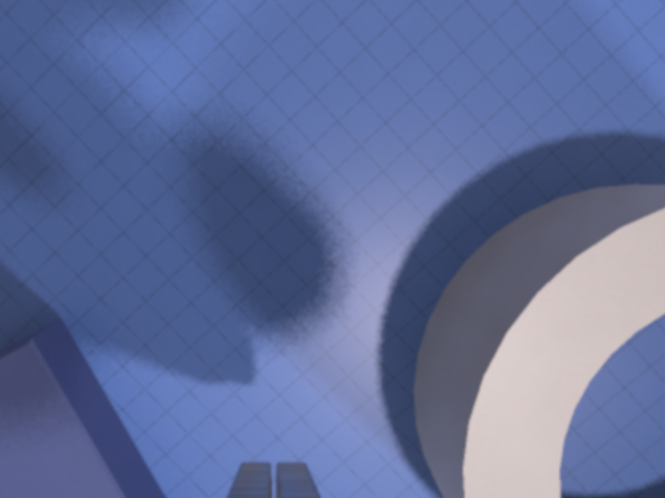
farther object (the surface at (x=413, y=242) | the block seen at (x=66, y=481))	surface at (x=413, y=242)
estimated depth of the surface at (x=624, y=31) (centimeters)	17.4
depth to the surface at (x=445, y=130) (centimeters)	17.3
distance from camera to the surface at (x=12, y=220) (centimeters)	16.5
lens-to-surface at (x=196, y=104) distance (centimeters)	16.6
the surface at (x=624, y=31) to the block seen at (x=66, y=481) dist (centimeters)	18.5
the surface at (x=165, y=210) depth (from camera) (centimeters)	16.9
